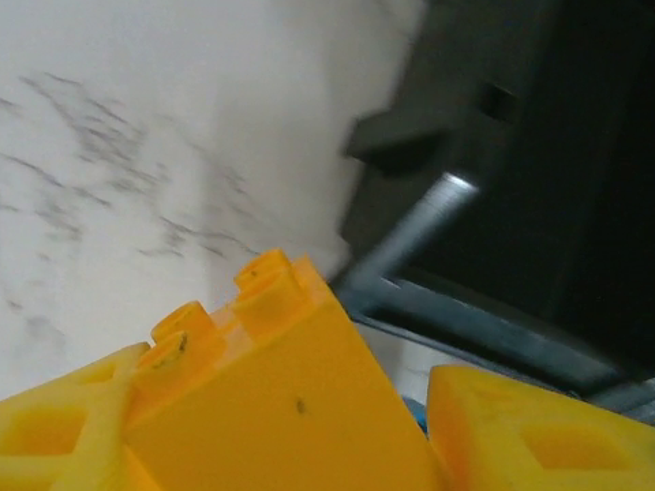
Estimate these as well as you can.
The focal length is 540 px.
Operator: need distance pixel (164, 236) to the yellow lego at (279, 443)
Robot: 0.109 meters
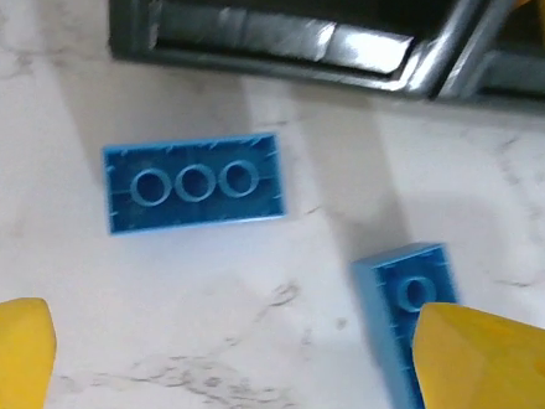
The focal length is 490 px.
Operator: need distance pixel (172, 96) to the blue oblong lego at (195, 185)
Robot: 0.044 meters
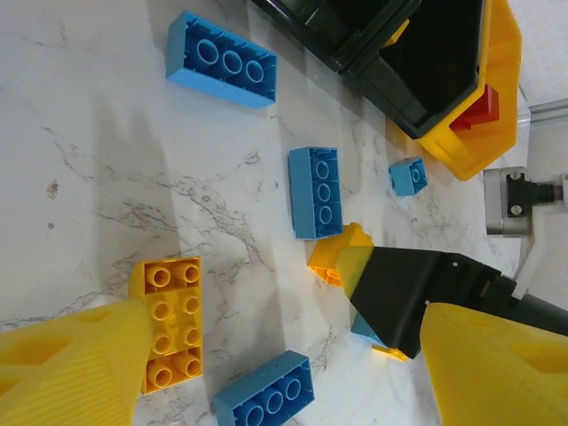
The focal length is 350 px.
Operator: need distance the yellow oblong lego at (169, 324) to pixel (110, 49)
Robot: 0.141 meters
